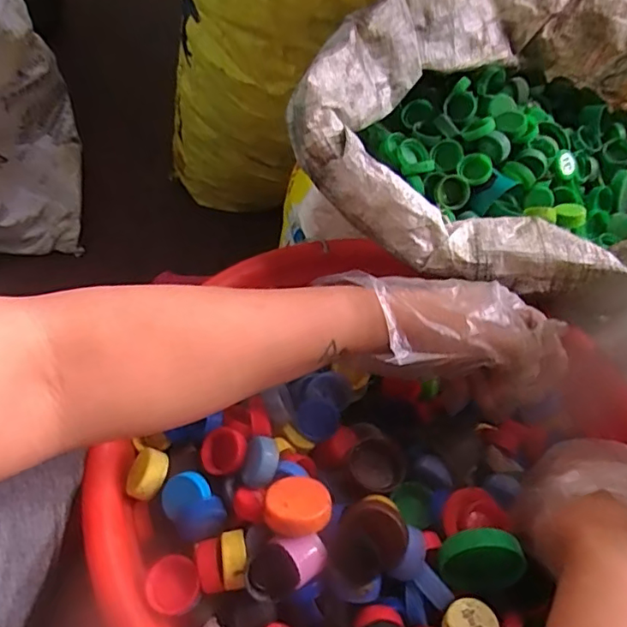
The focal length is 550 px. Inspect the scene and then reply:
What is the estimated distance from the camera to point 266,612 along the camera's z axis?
31.7cm

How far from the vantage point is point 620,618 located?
0.24 metres

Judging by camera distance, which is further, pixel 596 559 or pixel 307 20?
pixel 307 20

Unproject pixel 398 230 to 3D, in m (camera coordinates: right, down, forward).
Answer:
(0.063, -0.061, 0.408)

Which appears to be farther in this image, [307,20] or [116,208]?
[116,208]

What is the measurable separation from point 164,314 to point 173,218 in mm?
684

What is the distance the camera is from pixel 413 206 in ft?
1.32

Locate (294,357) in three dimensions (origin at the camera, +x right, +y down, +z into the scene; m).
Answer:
(-0.011, 0.026, 0.322)

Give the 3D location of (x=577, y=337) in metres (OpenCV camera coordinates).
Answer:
(0.208, 0.019, 0.436)

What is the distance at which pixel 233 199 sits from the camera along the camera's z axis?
2.800 feet

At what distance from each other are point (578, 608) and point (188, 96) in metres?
0.71

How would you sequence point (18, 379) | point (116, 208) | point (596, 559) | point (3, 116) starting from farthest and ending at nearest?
1. point (116, 208)
2. point (3, 116)
3. point (596, 559)
4. point (18, 379)

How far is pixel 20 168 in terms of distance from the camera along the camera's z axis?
0.84 metres

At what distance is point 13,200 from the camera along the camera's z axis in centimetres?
79.3

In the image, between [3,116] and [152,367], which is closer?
[152,367]

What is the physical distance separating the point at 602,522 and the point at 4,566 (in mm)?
330

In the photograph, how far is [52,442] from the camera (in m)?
0.26

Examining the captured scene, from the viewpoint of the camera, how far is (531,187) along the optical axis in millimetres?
510

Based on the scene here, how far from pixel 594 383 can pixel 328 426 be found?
0.21 m

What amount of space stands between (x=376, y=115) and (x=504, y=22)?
0.16 meters

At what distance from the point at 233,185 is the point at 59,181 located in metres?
0.26

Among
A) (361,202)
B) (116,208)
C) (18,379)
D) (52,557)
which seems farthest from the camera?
(116,208)

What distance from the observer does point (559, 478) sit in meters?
0.32
